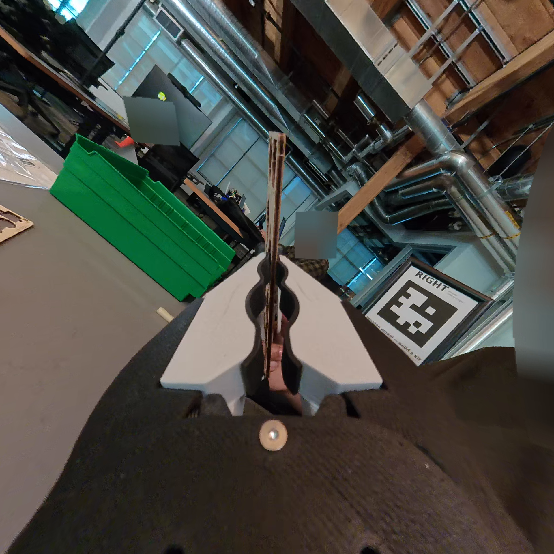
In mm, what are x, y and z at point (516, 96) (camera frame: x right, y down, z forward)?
(2267, -1703, 2196)

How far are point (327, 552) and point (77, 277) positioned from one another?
1.128ft

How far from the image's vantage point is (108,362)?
0.221m

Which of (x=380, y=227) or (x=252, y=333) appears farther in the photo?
(x=380, y=227)

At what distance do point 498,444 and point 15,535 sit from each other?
0.349m

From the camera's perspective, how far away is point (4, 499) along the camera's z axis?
121 millimetres

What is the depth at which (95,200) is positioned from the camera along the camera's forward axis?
366mm

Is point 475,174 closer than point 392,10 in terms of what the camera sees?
Yes

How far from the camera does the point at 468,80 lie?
232.1 centimetres

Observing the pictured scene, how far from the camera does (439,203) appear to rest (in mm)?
2941

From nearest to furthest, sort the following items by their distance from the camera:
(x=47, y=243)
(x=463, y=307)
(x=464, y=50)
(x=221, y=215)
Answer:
(x=47, y=243), (x=463, y=307), (x=221, y=215), (x=464, y=50)

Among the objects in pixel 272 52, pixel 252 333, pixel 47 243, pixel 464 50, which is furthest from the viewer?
pixel 272 52

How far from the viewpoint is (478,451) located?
0.710 ft

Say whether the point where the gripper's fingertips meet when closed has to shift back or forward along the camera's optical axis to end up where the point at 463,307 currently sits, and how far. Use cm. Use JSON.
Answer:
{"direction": "forward", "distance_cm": 49.5}

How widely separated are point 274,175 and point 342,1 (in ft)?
9.617

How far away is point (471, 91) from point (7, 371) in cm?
354.5

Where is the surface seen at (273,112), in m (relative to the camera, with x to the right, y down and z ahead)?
(-0.080, -3.388, 4.792)

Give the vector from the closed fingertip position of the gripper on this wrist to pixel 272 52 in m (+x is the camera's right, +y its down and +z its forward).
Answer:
(-0.077, -4.114, 4.114)

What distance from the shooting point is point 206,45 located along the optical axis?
4.554 m

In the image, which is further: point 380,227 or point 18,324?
point 380,227

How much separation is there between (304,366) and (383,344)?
0.028m

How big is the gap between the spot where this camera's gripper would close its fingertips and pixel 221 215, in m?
1.517

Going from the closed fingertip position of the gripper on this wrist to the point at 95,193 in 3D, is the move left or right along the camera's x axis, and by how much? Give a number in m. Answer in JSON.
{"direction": "left", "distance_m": 0.282}

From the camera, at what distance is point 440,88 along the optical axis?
2.553m

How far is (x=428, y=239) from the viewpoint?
3458 mm

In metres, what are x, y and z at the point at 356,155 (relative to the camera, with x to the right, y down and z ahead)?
(1.304, -1.984, 3.800)

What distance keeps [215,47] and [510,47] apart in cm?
471.0
